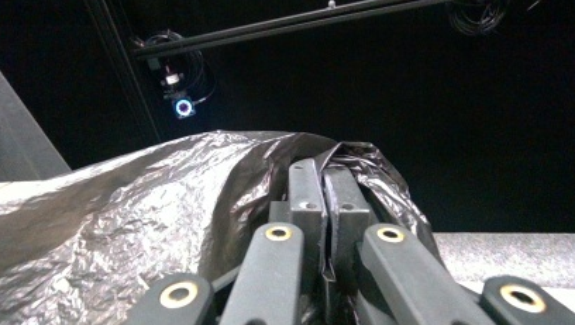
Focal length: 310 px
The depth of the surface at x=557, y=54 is 78 cm.
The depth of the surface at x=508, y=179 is 96 cm.
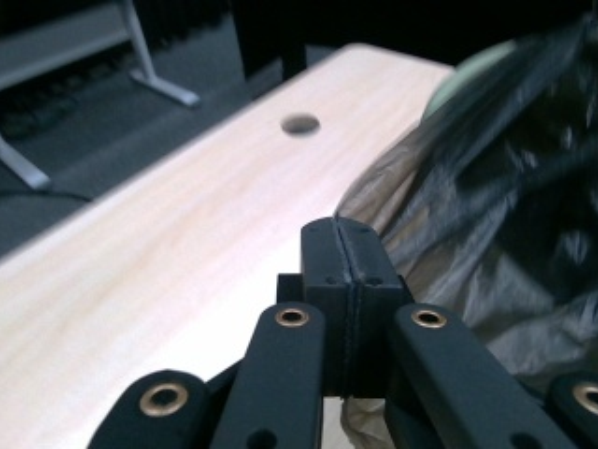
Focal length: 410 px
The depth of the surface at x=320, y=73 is 61 cm.
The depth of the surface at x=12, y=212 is 147 cm.
